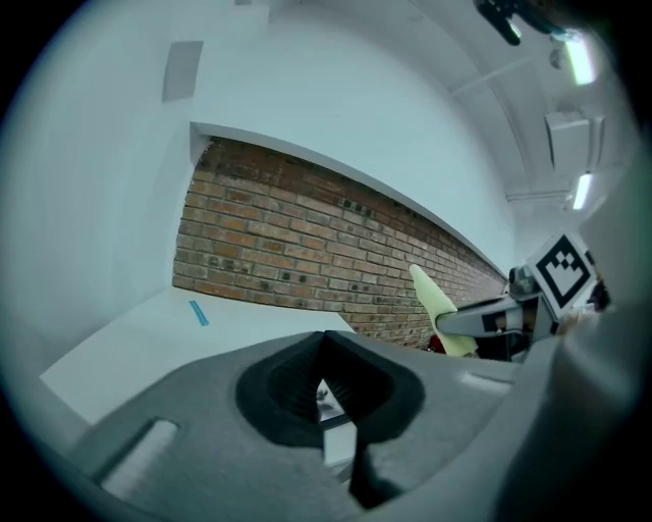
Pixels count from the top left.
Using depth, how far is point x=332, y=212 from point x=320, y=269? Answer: Around 11.2 inches.
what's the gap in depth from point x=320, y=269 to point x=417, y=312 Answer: Around 12.3 inches.
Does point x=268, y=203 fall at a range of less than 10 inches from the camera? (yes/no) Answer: No.
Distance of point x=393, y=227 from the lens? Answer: Around 34.6 inches.
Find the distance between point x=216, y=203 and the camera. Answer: Around 21.6 inches.
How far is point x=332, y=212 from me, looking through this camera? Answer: Around 28.8 inches.
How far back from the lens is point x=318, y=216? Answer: Around 27.9 inches.
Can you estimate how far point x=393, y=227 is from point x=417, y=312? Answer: Around 27.3 inches.
